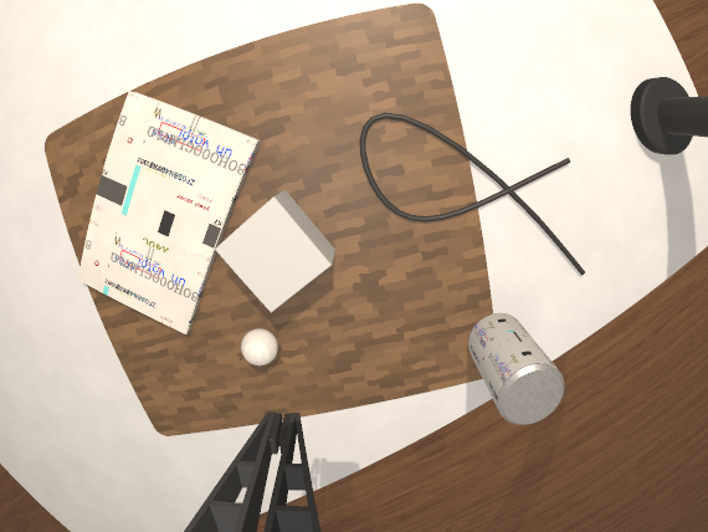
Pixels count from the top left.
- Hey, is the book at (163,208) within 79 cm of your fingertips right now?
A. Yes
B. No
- A.
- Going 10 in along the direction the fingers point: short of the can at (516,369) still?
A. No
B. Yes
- A.
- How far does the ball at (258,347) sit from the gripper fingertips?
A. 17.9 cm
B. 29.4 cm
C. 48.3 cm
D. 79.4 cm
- B.
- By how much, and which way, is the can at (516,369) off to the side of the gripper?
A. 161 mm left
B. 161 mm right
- B.
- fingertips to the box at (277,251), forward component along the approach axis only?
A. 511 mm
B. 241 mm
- B.
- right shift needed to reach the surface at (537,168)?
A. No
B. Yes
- B.
